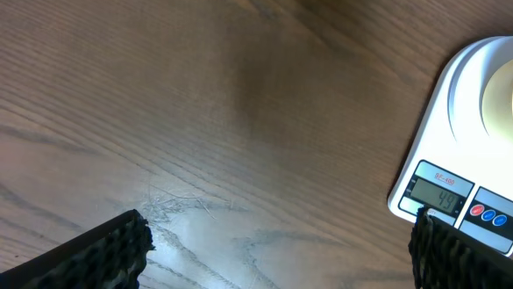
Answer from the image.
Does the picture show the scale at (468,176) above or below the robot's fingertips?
Above.

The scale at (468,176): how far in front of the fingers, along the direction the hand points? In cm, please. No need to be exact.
17 cm.

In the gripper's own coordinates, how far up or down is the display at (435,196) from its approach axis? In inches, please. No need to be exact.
Down: 4 in.

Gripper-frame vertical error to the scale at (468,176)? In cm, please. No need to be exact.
Down: 9 cm.

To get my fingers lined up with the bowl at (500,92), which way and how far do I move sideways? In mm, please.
Right: 189 mm.

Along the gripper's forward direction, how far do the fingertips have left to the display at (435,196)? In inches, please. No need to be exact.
6 in.

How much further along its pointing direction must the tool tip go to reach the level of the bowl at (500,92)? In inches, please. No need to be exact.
6 in.

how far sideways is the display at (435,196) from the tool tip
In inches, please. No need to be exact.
Right: 6 in.

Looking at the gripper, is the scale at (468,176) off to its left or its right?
Right.

